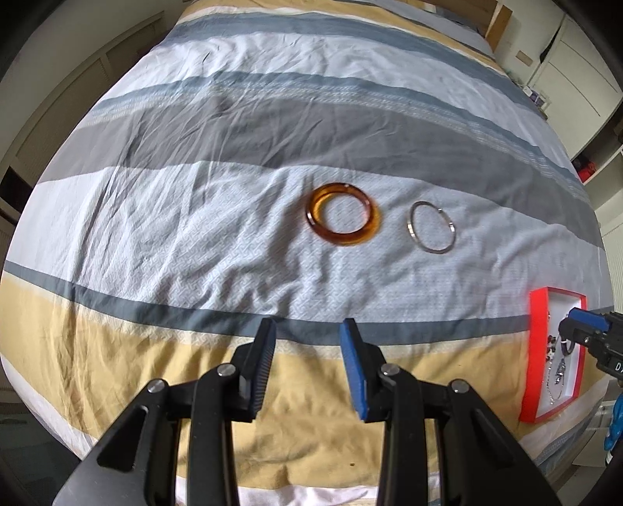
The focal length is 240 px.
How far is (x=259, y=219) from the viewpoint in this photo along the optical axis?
242 mm

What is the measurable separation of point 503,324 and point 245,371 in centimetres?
31.7

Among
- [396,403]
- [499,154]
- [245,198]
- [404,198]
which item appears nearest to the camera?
[396,403]

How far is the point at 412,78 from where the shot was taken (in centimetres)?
39.1

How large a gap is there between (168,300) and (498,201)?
0.48 meters

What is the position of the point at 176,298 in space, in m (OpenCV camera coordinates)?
(-0.131, 0.037, 0.211)

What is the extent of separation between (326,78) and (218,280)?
409mm

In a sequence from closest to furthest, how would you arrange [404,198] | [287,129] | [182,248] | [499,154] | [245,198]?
[182,248], [245,198], [404,198], [287,129], [499,154]

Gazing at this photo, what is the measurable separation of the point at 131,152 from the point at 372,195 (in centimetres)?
36.9

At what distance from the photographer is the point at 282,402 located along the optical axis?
7.61 inches

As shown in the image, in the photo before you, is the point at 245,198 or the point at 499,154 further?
the point at 499,154

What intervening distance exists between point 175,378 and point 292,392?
0.386 feet

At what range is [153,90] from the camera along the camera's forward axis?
13.34 inches

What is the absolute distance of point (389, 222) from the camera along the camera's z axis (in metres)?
0.26

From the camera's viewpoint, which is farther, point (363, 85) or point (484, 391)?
point (363, 85)

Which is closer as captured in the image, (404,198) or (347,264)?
(347,264)

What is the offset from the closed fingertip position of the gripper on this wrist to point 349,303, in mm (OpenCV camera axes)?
(40, 6, 98)

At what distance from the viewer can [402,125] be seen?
1.044 feet

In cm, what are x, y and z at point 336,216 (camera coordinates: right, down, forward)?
(3.0, -4.9, 25.7)

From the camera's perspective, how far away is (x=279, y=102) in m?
0.32

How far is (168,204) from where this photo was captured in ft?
0.81

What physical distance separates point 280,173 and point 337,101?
18.9 centimetres

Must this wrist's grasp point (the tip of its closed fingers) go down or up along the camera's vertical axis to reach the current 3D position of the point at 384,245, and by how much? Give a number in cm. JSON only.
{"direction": "up", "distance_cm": 5.3}

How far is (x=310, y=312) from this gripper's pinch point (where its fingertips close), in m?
0.09

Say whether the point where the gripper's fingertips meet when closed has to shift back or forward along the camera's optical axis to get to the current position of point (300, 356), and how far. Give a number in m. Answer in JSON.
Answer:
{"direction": "forward", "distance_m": 0.076}

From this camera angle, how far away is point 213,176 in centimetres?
26.0

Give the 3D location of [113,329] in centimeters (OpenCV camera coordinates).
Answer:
(-21.6, 7.4, 19.2)
